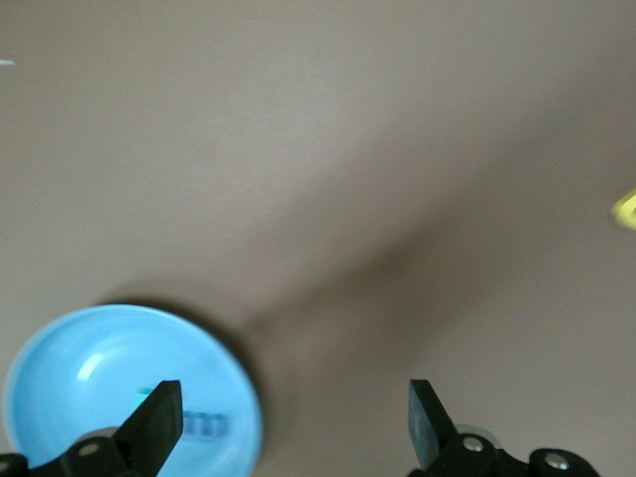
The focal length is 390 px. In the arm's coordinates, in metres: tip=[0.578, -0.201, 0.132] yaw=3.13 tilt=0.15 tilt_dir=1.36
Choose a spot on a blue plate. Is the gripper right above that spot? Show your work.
Blue plate: at (91, 365)
Going straight down, the gripper lands at: (312, 281)
Error right in the picture ≈ -0.183 m
Error up in the picture ≈ -0.068 m
Picture right, in the arm's axes = (cos(yaw), sin(yaw)) = (cos(3.13), sin(3.13)) = (-1.000, 0.012)
Picture up, in the arm's axes = (-sin(yaw), cos(yaw)) = (-0.012, -1.000)
Move = error right × picture right + error up × picture up = -0.183 × (-1.000, 0.012) + (-0.068) × (-0.012, -1.000) = (0.184, 0.066) m
New position = tip + move = (0.578, -0.201) + (0.184, 0.066) = (0.762, -0.135) m
Length of the move = √(0.184² + 0.066²) = 0.195 m
Lined up (within 0.02 m)? 0.195 ≥ 0.02, so no
